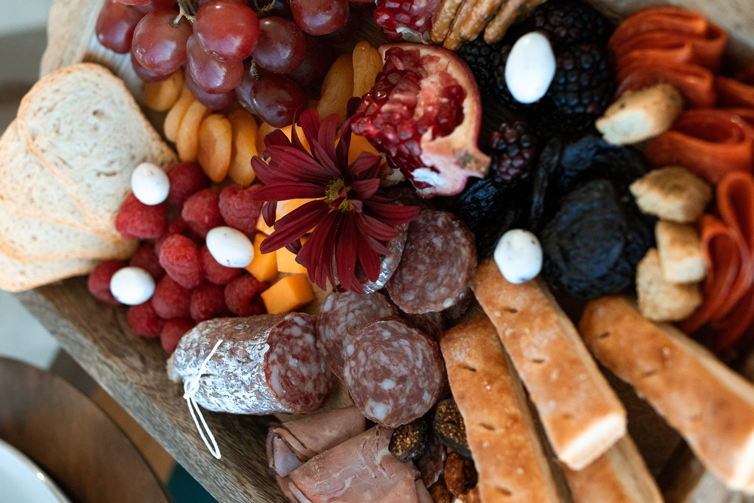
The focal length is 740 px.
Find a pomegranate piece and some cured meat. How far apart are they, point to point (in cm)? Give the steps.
Pomegranate piece: pixel (425, 118), depth ≈ 28.1 cm
Cured meat: pixel (257, 364), depth ≈ 32.4 cm
Offset in the image plane ≈ 12.4 cm
Depth offset = 32.4 - 28.1 = 4.3 cm
Straight-line distance = sqrt(offset in the image plane^2 + depth offset^2) = sqrt(12.4^2 + 4.3^2) = 13.1 cm
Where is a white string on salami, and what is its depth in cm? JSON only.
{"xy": [196, 409], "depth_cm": 33.9}
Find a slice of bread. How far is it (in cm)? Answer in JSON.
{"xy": [90, 136], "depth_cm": 37.0}
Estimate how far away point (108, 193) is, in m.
0.375
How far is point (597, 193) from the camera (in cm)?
25.5
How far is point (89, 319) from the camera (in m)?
0.393
